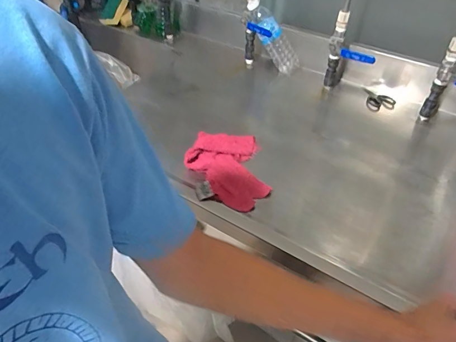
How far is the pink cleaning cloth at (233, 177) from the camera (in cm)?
73.2
